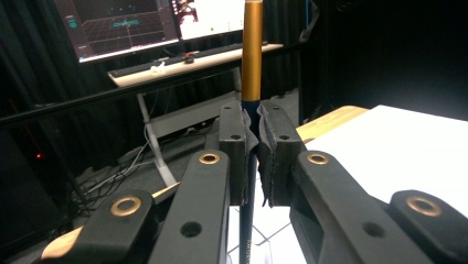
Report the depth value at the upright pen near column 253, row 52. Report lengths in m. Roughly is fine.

0.11 metres

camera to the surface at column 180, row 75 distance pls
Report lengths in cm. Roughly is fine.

109 centimetres

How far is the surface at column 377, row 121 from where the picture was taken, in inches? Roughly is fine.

22 inches

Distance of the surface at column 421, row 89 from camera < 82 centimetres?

nope

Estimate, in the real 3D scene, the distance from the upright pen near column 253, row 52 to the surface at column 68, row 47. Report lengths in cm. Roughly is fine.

199 centimetres

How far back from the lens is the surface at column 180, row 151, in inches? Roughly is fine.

79 inches

